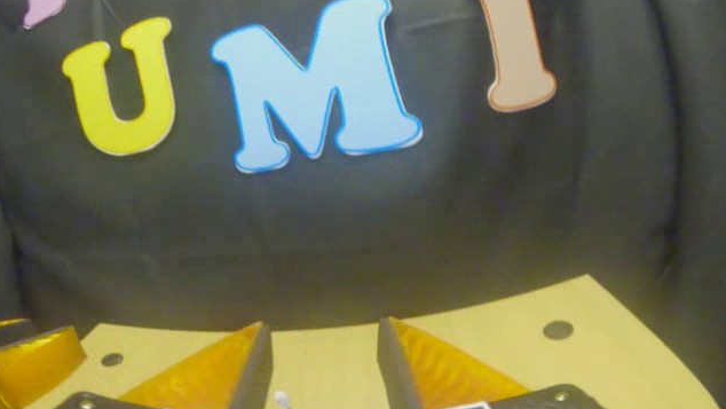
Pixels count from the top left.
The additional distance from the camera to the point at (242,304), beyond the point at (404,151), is 5in.
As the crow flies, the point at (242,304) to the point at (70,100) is 24in.
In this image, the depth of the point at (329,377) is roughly 20in.
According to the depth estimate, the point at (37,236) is 27in from the camera.
